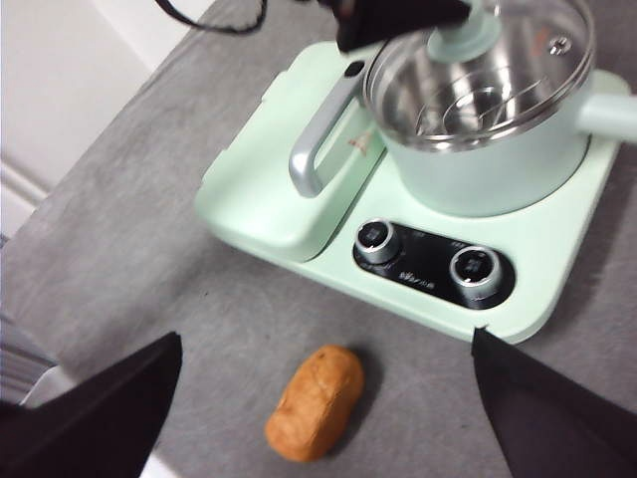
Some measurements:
<question>Along the viewing direction, how far away is the spot at pixel (264, 83)? (in millimetres) Answer in a sentence.</question>
<answer>The spot at pixel (264, 83) is at a depth of 709 millimeters.</answer>
<question>How much deeper does the spot at pixel (83, 188) sit in the image than the spot at pixel (527, 432)? (in millimetres) Answer in a sentence.</question>
<answer>The spot at pixel (83, 188) is farther from the camera than the spot at pixel (527, 432) by 680 millimeters.</answer>
<question>How far is the spot at pixel (387, 324) from where the picture was taken? (in millimetres) Answer in a sentence.</question>
<answer>From the viewpoint of this photo, the spot at pixel (387, 324) is 402 millimeters away.</answer>
<question>I'd like the distance from the camera to the spot at pixel (91, 40). (in millimetres) Answer in a sentence.</question>
<answer>In camera coordinates, the spot at pixel (91, 40) has a depth of 1448 millimeters.</answer>
<question>Of the two, the spot at pixel (224, 188) and the spot at pixel (384, 361), which is closest to the camera? Answer in a sentence.</question>
<answer>Of the two, the spot at pixel (224, 188) and the spot at pixel (384, 361), the one nearest the camera is the spot at pixel (384, 361).</answer>
